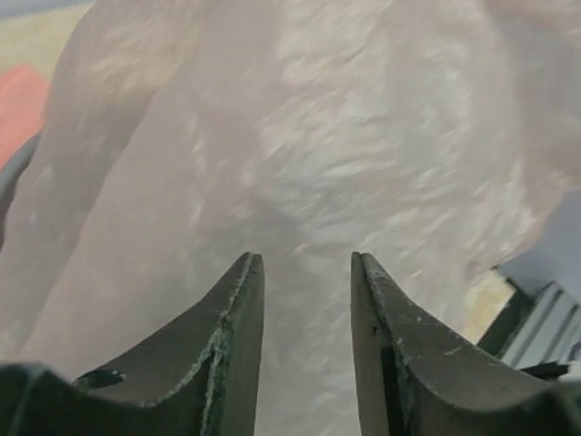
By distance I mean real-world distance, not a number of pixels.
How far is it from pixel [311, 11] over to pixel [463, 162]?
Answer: My estimate is 76 mm.
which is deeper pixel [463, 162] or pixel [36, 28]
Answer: That would be pixel [36, 28].
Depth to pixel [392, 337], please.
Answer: Maybe 96 mm.
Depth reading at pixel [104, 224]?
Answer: Its depth is about 191 mm.
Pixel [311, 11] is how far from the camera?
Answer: 183 mm or so.
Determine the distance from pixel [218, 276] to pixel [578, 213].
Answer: Straight line: 724 mm.
